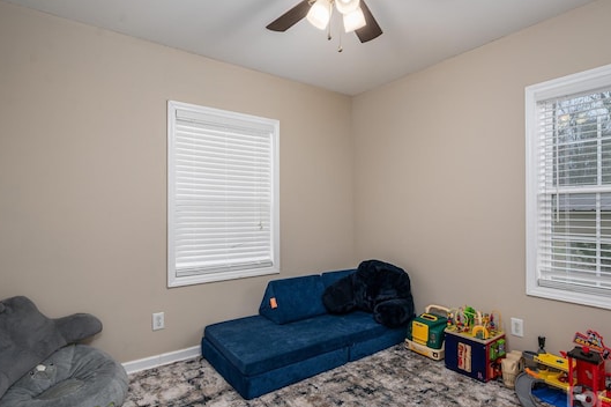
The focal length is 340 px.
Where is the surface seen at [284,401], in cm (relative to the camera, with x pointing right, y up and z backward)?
(-14, -131, -227)

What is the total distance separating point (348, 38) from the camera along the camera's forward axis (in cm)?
278

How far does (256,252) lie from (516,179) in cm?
239

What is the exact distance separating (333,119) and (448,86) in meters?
1.33

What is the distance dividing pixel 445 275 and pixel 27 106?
3536 millimetres

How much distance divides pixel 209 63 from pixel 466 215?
2660mm

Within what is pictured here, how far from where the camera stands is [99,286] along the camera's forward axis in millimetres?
2640

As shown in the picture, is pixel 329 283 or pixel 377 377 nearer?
pixel 377 377

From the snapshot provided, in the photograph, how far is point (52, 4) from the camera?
2.37 m

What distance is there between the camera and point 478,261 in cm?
290

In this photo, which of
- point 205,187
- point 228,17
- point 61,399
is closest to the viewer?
point 61,399

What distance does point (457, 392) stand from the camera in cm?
233

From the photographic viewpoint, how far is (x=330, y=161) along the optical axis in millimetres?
3986

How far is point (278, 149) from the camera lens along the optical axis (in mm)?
3548

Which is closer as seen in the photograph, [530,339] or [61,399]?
[61,399]

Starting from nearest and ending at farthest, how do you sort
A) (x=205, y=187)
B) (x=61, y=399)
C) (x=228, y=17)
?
1. (x=61, y=399)
2. (x=228, y=17)
3. (x=205, y=187)

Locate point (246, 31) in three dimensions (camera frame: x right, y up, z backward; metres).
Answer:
(-0.45, 1.32, -2.68)

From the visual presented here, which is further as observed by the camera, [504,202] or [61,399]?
[504,202]

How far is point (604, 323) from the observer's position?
2201mm

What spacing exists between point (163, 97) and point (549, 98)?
3010 millimetres

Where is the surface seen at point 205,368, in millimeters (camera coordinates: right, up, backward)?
(-806, -1327, -2790)

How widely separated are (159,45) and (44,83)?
0.89 metres

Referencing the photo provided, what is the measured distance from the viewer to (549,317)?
2.46 m
